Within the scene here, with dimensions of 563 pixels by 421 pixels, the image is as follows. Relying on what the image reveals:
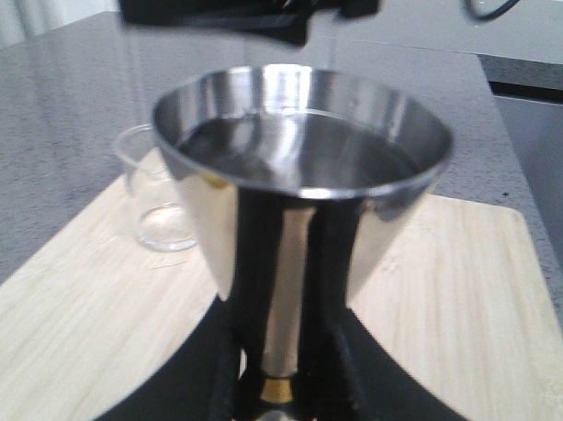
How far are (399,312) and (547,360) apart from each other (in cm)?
6.9

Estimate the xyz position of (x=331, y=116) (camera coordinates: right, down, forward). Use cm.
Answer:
(1.2, -2.3, 10.9)

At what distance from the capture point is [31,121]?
1.406 feet

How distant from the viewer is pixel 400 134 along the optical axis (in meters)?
0.100

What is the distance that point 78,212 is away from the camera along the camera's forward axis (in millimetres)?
318

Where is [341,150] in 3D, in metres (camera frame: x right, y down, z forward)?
(0.014, -0.014, 0.108)

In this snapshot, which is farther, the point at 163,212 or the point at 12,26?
the point at 12,26

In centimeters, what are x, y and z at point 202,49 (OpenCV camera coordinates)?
(-11.4, -23.2, 64.4)

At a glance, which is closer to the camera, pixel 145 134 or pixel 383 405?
pixel 383 405

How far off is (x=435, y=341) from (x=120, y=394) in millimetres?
144

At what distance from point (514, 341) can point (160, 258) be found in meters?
0.189

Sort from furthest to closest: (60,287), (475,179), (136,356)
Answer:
(475,179)
(60,287)
(136,356)

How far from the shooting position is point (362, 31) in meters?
0.783

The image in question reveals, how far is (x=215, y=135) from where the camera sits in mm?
100

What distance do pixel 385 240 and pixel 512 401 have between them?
16.8 centimetres

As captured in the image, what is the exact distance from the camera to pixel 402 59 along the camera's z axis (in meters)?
0.667

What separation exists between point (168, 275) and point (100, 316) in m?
0.040

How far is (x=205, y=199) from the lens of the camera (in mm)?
66

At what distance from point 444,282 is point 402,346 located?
0.178 feet

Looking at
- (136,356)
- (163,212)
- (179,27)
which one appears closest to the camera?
(179,27)

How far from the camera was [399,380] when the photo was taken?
0.241 ft

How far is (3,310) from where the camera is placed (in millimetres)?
223

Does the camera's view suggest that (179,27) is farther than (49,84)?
No
